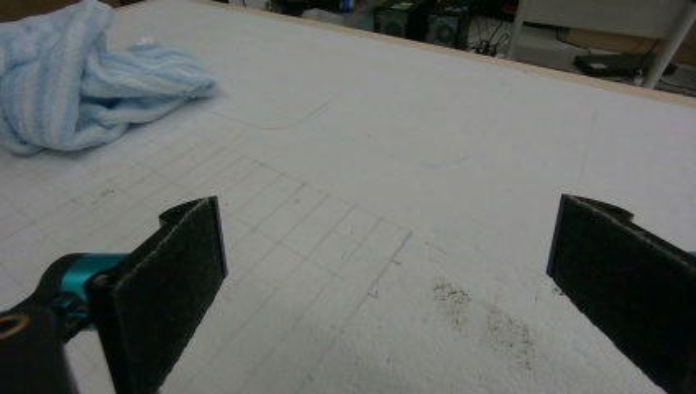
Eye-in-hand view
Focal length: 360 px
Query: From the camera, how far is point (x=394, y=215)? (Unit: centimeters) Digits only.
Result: 21.5
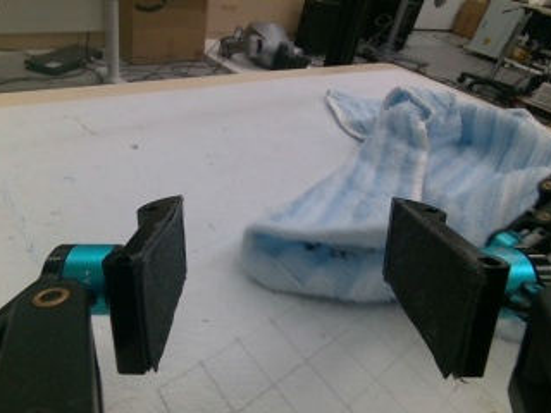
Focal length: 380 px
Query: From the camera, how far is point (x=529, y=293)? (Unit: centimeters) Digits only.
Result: 7.5
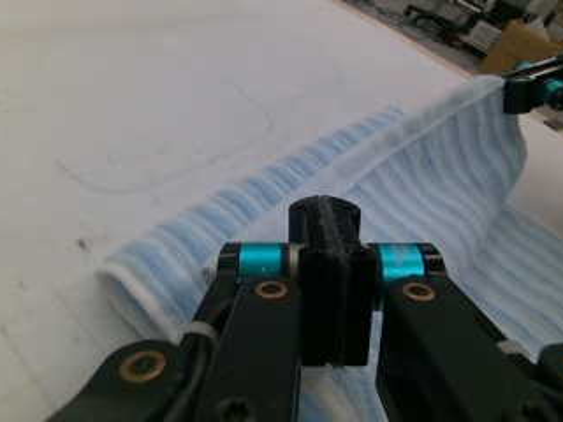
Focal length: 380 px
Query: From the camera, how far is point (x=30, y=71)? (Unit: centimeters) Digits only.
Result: 23.8
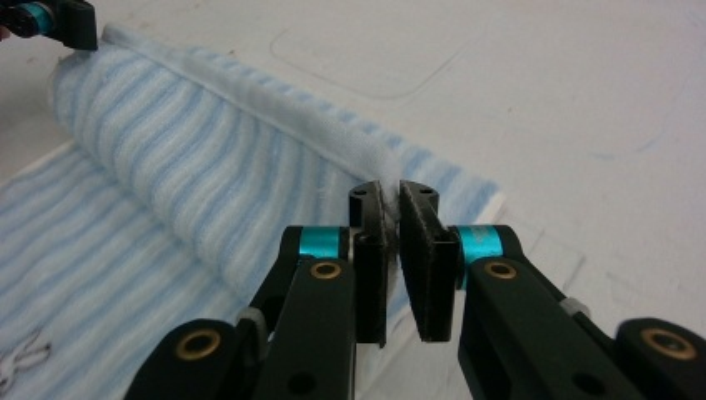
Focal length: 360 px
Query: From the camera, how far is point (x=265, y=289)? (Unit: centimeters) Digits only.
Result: 7.1
